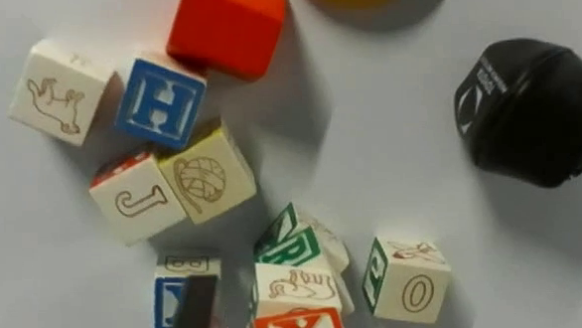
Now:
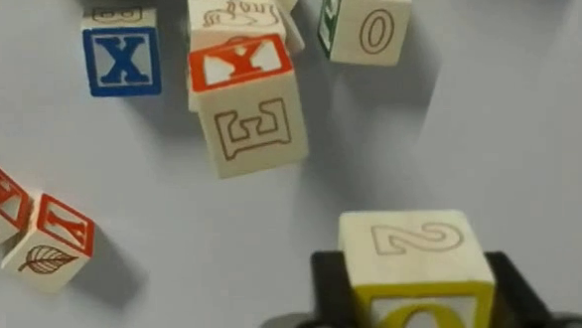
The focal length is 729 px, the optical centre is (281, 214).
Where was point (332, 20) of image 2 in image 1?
[377, 279]
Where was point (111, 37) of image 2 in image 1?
[180, 285]
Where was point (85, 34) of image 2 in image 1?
[158, 281]
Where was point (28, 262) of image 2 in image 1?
out of view
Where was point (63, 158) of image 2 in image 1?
out of view
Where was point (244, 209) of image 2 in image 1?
out of view
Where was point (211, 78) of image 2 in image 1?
out of view
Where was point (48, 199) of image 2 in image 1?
out of view
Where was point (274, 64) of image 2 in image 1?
out of view
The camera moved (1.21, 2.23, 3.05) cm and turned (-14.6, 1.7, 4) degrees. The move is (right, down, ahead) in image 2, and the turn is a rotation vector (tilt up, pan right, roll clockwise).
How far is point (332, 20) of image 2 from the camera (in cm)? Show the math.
Same point in image 1: (377, 279)
Lens distortion: small
Corrected for the turn = (377, 279) rotated by (14.6, -1.7, -4) degrees = (354, 86)
Parallax in y = 86 - 20 = 66 px
Pixels from centre = 86 - 214 = -128 px
Depth = (focal length * move down - pixels from centre * move ahead) / parallax = (729 * 2.23 - (-128) * 3.05) / 66 = (1625.67 - (-390.4)) / 66 = 2016.07 / 66 = 30.5 cm
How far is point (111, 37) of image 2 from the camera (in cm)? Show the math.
Same point in image 1: (180, 285)
Lens distortion: small
Corrected for the turn = (180, 285) rotated by (14.6, -1.7, -4) degrees = (156, 106)
Parallax in y = 106 - 37 = 69 px
Pixels from centre = 106 - 214 = -108 px
Depth = (focal length * move down - pixels from centre * move ahead) / parallax = (729 * 2.23 - (-108) * 3.05) / 69 = (1625.67 - (-329.4)) / 69 = 1955.07 / 69 = 28.3 cm
